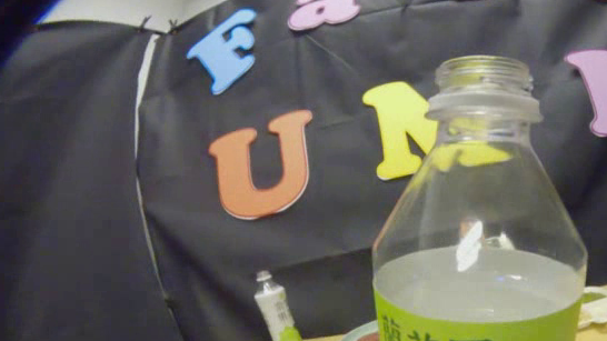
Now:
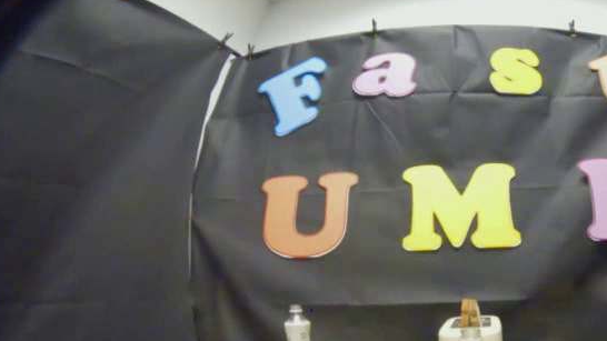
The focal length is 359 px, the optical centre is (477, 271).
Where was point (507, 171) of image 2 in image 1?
[484, 74]
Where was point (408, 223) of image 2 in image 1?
[379, 150]
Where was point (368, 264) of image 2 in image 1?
[343, 205]
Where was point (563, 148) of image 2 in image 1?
[543, 44]
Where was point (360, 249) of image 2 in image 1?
[330, 190]
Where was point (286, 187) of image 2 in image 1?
[234, 143]
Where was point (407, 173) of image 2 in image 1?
[367, 96]
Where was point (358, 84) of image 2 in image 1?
[294, 21]
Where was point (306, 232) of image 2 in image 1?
[266, 186]
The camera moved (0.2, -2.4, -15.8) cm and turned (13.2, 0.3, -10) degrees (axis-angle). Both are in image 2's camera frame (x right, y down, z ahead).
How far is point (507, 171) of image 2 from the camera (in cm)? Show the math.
Same point in image 1: (484, 74)
Lens distortion: too large to triangulate
Depth by eye ~ 106.6 cm
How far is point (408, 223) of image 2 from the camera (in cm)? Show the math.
Same point in image 1: (379, 150)
Lens distortion: too large to triangulate
Depth by eye ~ 103.1 cm
